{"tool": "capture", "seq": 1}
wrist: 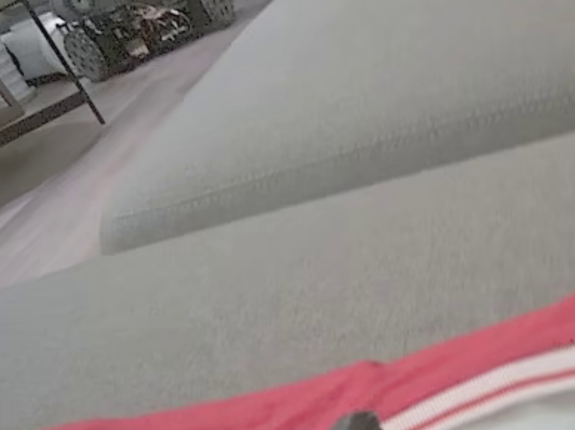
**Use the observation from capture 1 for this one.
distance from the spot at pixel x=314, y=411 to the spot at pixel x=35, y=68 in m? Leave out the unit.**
3.835

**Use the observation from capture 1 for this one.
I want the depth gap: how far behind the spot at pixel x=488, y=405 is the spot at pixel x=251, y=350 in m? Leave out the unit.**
0.117

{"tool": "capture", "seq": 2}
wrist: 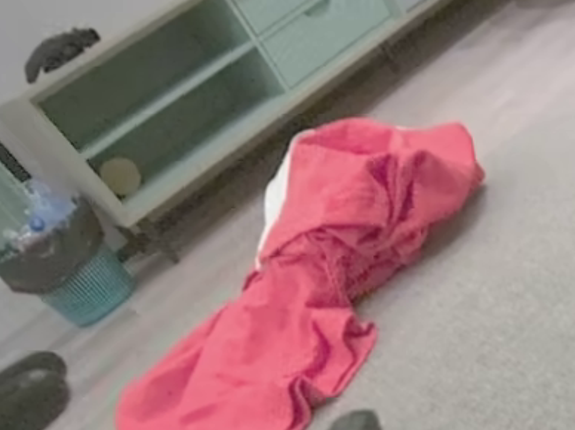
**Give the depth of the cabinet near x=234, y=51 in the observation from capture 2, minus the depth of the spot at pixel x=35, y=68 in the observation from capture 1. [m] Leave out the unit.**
-1.684

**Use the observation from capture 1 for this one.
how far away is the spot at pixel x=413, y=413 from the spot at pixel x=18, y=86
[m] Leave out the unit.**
3.692

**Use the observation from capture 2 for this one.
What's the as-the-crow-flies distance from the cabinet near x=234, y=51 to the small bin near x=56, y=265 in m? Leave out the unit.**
0.718

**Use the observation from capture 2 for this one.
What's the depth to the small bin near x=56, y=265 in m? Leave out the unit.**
1.935

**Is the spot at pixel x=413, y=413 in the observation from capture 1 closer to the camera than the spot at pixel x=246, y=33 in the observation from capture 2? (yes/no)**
Yes.

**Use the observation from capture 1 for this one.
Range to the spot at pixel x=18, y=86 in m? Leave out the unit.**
3.679

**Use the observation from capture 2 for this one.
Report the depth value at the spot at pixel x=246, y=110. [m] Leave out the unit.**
2.272

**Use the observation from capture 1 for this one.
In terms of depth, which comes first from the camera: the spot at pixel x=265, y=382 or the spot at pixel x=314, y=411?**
spot at pixel x=314, y=411

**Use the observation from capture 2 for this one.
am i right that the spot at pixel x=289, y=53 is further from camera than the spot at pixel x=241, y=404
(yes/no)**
Yes.

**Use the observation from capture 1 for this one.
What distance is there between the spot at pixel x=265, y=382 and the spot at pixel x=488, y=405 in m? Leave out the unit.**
0.110

